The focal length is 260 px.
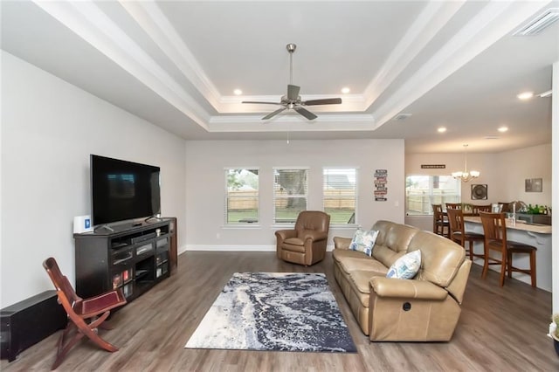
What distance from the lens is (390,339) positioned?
2471mm

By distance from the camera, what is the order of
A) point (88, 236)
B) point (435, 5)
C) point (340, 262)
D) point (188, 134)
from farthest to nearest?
point (188, 134), point (340, 262), point (88, 236), point (435, 5)

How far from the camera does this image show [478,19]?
2.29 metres

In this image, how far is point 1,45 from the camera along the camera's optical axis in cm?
228

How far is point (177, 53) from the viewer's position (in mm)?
3156

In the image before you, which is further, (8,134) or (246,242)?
(246,242)

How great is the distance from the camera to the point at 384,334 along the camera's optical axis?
2461mm

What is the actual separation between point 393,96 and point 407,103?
378 mm

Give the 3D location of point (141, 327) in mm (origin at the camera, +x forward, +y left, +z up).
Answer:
(2789, 1489, -1537)

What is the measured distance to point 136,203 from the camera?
3.94 metres

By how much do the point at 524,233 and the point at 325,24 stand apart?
4563 mm

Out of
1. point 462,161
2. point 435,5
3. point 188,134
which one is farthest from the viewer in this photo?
point 462,161

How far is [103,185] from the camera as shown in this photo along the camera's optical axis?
3277mm

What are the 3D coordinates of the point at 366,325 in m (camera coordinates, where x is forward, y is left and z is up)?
(2.57, -0.87, -1.39)

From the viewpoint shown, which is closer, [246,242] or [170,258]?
[170,258]

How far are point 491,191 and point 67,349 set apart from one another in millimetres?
11244

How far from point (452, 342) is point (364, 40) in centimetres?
337

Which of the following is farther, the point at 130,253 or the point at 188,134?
the point at 188,134

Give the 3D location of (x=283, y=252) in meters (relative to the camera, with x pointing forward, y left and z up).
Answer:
(5.17, -0.08, -1.34)

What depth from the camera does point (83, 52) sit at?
2.39 meters

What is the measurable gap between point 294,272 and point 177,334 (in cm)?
235

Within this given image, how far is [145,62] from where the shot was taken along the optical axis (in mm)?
2992

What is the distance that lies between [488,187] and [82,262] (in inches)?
436
